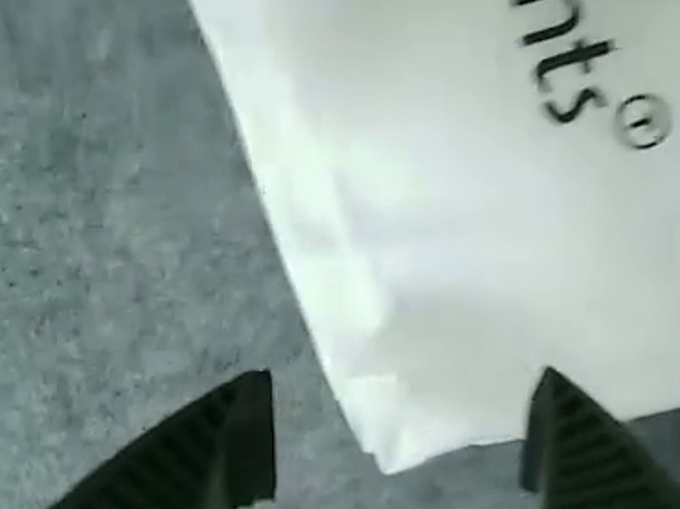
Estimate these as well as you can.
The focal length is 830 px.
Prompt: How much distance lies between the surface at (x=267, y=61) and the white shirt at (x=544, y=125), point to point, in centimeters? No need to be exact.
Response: 6

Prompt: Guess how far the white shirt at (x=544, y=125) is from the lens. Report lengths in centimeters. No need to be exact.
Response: 18

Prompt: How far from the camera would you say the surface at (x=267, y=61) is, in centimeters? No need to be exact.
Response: 17

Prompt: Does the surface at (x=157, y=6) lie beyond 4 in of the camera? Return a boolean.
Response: true

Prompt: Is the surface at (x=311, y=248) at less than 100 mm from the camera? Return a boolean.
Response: false

